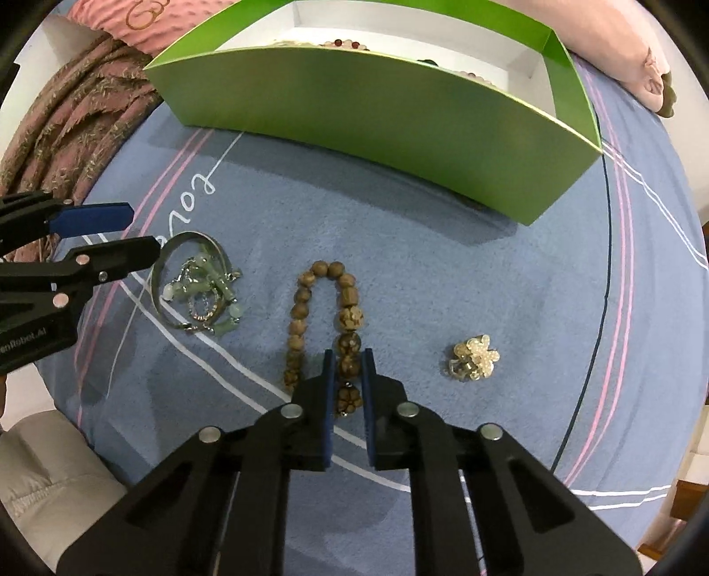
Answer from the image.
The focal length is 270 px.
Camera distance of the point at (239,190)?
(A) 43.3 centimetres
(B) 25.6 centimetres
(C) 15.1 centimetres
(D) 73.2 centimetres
C

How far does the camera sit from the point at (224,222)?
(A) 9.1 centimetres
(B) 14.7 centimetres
B

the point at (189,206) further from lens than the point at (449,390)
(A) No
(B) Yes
B

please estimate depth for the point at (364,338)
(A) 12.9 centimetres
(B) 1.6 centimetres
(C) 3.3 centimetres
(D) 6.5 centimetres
A

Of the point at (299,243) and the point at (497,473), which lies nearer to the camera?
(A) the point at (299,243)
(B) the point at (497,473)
B

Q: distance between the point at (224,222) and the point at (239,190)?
2.2 centimetres.

